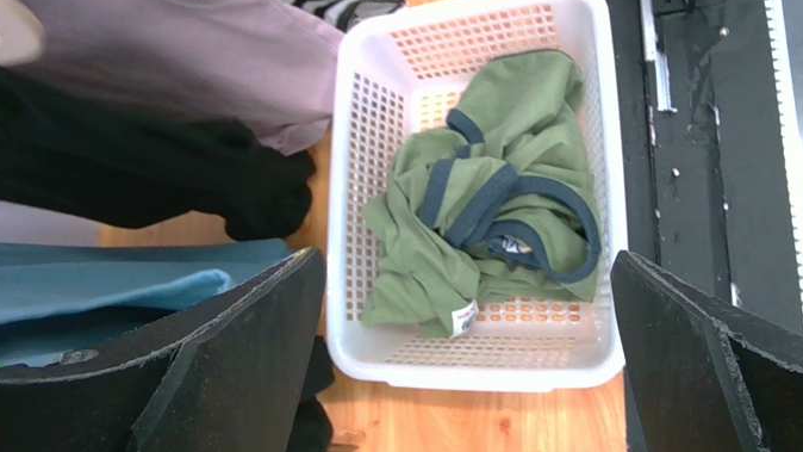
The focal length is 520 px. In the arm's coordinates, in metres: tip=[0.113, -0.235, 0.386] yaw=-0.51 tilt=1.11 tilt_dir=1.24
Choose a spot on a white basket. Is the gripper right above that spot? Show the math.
White basket: at (539, 345)
Spot straight below the gripper: (589, 294)
Error right in the picture ≈ -0.050 m
Error up in the picture ≈ -0.045 m
Picture right, in the arm's axes = (cos(yaw), sin(yaw)) = (cos(-0.51), sin(-0.51)) = (0.873, -0.488)
Picture up, in the arm's axes = (-sin(yaw), cos(yaw)) = (0.488, 0.873)
Move = error right * picture right + error up * picture up = -0.050 * (0.873, -0.488) + (-0.045) * (0.488, 0.873) = (-0.066, -0.015) m
Target = tip + move = (0.113, -0.235) + (-0.066, -0.015) = (0.047, -0.250) m
Length of the move = sqrt((-0.066)^2 + (-0.015)^2) = 0.068 m
Lined up (within 0.02 m)? 0.068 >= 0.02, so no
